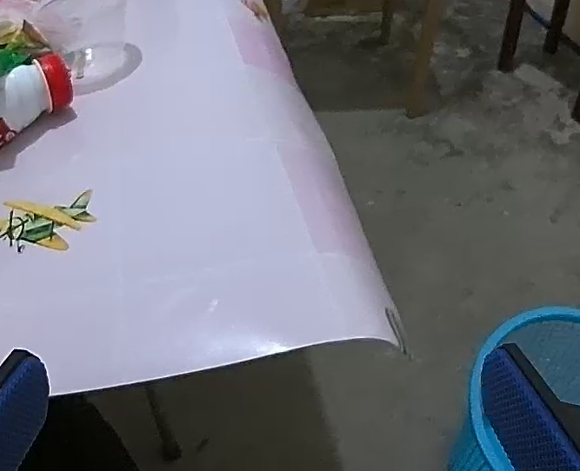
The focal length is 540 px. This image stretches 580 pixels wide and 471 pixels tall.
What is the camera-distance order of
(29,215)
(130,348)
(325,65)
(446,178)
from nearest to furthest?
(130,348)
(29,215)
(446,178)
(325,65)

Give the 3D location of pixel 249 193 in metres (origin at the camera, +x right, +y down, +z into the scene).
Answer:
(-0.023, -0.023, 0.294)

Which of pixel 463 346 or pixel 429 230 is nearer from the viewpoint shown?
pixel 463 346

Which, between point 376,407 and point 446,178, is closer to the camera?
point 376,407

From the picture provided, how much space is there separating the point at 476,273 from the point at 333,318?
668mm

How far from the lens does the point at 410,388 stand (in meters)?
0.705

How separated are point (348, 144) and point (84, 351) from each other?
88.5cm

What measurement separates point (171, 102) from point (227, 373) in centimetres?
45.7

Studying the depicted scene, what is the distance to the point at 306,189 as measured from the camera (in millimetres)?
303

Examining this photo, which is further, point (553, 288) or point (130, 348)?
point (553, 288)

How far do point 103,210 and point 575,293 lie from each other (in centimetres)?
79.9

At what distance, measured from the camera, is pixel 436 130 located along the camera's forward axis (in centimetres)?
109.2

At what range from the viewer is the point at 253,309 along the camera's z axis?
0.795 ft

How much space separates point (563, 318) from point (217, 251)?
454mm

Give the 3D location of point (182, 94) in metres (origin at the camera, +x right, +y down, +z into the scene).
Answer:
(-0.076, -0.100, 0.365)

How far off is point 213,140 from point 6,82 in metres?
0.143

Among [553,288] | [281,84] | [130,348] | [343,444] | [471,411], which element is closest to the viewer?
[130,348]

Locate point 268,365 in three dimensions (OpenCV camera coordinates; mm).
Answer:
(-29, 181, 728)

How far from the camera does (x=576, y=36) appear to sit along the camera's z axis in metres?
1.351

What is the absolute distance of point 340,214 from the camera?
305 mm

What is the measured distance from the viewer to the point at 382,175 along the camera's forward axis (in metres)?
0.996

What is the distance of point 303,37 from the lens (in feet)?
4.445

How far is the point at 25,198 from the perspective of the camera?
0.292 m
